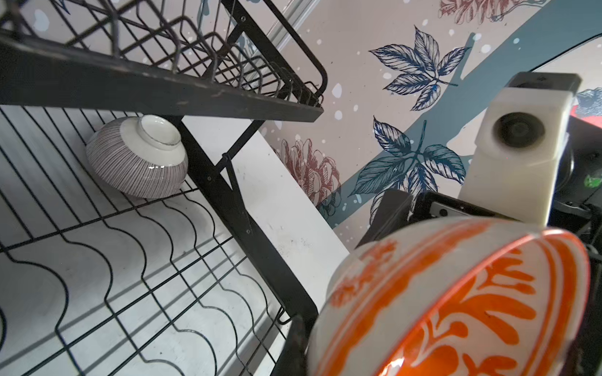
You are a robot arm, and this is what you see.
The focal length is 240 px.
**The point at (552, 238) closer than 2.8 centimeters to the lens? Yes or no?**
No

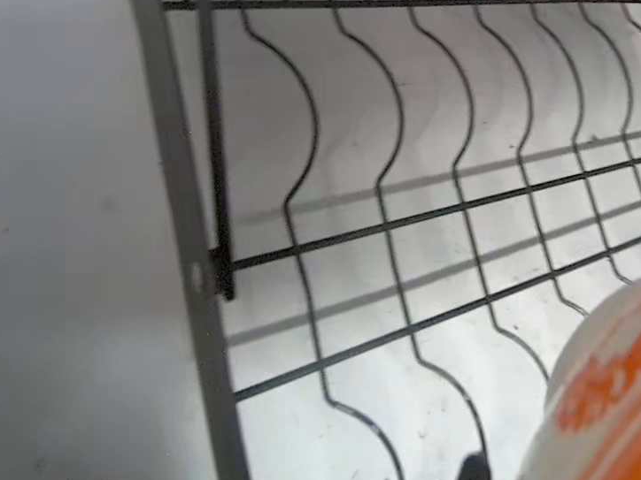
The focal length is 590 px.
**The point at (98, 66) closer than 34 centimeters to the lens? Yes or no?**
Yes

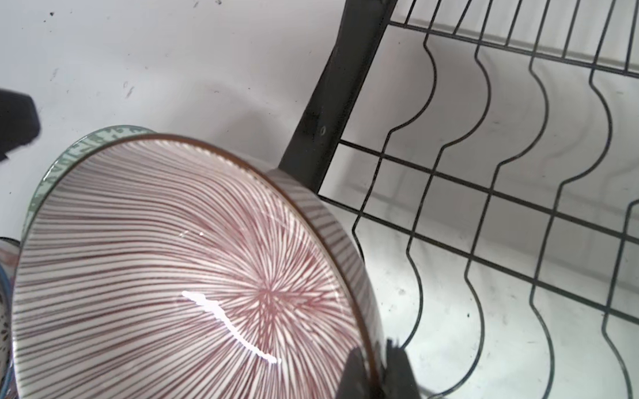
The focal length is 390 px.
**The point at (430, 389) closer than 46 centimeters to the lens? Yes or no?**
Yes

